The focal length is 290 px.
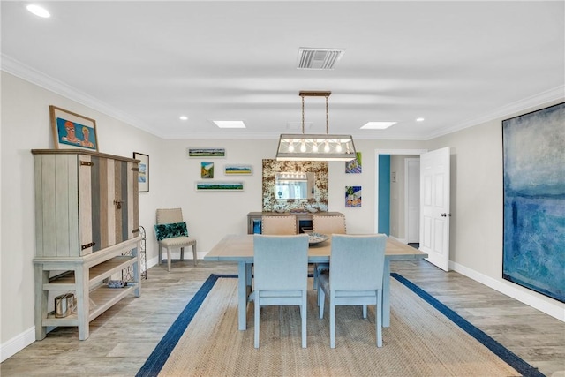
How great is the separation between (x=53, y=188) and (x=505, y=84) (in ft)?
13.9

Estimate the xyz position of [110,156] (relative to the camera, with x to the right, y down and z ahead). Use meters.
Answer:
(-1.73, -0.32, 2.91)

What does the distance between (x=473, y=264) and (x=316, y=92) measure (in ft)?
11.3

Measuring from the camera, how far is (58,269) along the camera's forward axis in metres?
2.52

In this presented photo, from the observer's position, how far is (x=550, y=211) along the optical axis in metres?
3.01

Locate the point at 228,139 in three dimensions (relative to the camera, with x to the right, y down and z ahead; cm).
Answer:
(-100, -91, 535)

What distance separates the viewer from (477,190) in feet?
13.5

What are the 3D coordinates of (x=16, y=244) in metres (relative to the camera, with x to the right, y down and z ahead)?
(-2.15, 0.45, 2.34)

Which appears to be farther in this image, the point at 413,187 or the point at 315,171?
the point at 413,187

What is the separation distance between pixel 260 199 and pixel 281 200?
1.25ft

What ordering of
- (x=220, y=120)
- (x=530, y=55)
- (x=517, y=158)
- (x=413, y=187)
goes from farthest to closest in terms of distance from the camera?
(x=413, y=187) > (x=220, y=120) > (x=517, y=158) > (x=530, y=55)

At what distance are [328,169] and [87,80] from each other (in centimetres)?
388

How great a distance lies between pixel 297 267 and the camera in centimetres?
247

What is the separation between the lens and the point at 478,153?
162 inches

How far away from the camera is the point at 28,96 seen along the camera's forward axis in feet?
8.14

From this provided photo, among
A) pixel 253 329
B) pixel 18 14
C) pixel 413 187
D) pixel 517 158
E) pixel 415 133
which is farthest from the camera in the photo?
pixel 413 187

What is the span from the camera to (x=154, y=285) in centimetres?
394

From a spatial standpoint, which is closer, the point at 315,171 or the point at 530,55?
the point at 530,55

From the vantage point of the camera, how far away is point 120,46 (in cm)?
203

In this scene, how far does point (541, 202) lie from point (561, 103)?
1.02 metres

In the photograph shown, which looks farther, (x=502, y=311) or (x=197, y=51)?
(x=502, y=311)

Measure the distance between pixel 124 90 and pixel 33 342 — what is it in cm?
244

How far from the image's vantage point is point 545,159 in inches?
121
